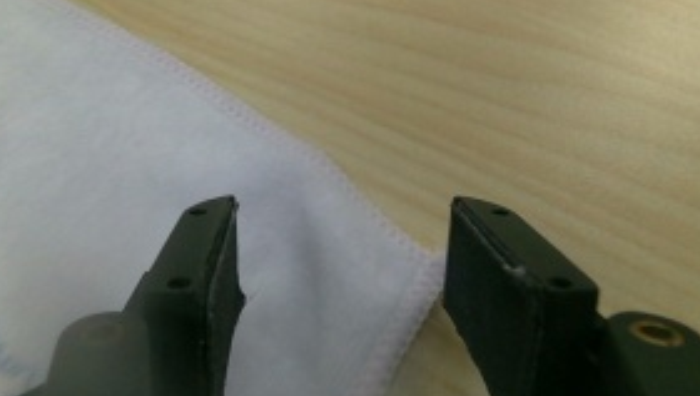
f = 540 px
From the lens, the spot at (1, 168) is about 5 in away.
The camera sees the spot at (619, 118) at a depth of 6 in.
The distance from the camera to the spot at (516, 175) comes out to 5 in.
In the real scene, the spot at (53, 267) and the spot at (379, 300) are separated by 3 in, point to point.
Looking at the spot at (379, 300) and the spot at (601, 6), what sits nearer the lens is the spot at (379, 300).
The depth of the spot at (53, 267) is 4 in.
